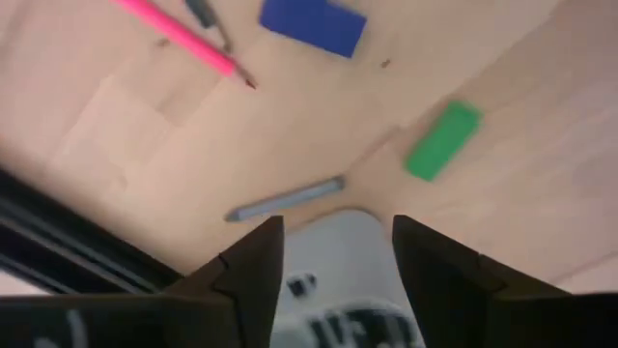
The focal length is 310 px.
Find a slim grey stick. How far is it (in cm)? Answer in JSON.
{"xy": [285, 199], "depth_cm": 21.1}
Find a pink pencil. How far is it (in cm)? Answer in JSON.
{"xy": [184, 38], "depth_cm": 15.8}
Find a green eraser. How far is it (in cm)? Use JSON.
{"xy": [443, 141], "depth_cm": 18.6}
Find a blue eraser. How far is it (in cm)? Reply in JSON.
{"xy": [314, 24], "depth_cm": 15.4}
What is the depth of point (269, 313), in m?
0.085
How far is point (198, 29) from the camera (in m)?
0.160
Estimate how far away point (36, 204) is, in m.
0.212
